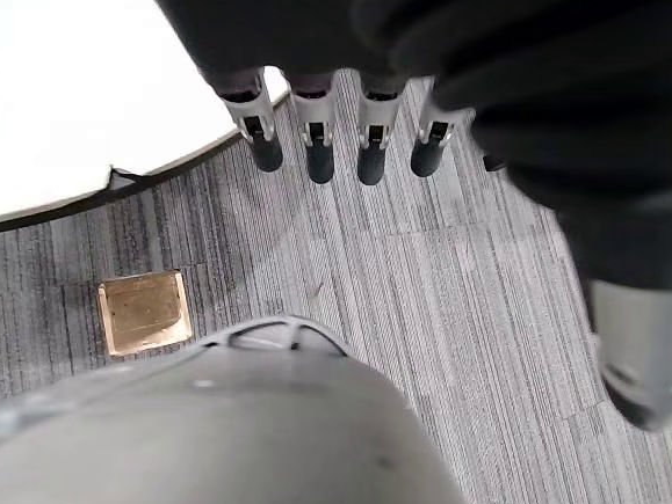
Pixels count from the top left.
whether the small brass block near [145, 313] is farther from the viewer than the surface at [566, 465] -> no
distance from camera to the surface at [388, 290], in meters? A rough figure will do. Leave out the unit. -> 0.62
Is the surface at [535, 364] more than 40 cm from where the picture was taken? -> yes
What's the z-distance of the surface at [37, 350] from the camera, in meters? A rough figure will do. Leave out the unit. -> 0.44
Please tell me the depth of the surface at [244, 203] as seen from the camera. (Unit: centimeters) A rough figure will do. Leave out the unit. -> 57
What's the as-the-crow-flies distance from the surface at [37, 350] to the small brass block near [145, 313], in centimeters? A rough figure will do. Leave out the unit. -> 12
